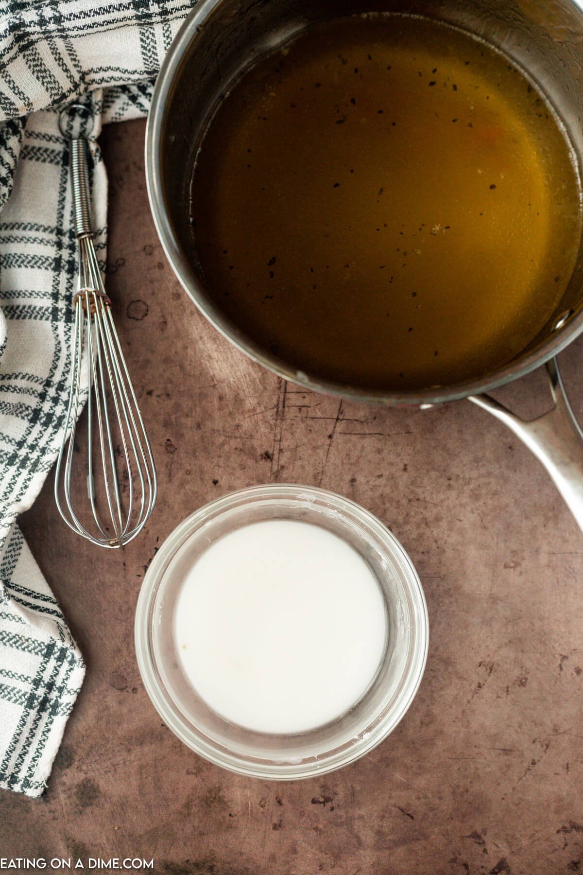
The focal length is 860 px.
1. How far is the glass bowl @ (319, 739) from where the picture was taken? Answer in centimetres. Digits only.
35.0
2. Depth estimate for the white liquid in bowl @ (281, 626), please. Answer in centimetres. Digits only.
34.4
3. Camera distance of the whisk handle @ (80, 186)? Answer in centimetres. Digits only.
33.8
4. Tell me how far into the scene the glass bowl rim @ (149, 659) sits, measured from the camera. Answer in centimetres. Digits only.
34.6
